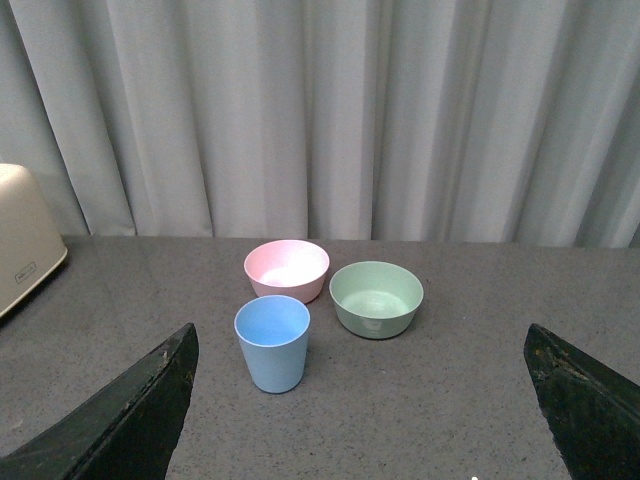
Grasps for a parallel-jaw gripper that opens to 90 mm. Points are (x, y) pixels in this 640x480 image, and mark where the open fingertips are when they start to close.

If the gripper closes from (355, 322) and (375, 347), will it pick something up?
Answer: No

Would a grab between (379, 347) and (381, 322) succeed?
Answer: Yes

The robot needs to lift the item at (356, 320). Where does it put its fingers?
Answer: [[397, 313], [402, 344]]

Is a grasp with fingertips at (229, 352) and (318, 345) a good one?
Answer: Yes

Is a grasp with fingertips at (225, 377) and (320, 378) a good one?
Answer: No

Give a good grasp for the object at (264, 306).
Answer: [[230, 345], [316, 335]]

